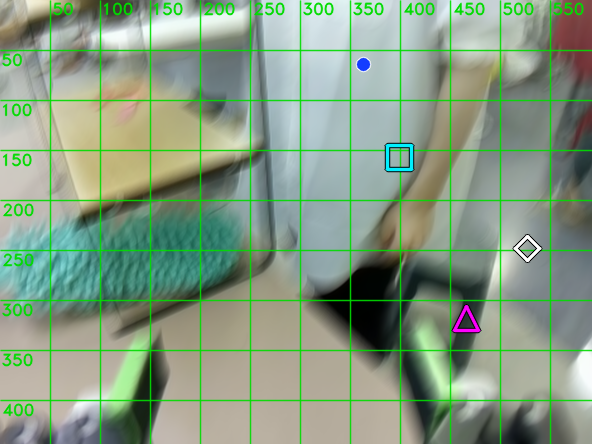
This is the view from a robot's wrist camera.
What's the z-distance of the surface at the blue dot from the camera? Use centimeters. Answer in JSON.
{"value_cm": 58.3}
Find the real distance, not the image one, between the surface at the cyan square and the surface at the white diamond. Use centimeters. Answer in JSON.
{"value_cm": 149.1}
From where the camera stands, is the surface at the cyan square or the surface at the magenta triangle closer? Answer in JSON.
{"value": "surface at the cyan square"}
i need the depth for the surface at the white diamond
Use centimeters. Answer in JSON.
{"value_cm": 182.7}
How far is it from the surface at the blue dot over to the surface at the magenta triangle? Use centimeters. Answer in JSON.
{"value_cm": 91.5}
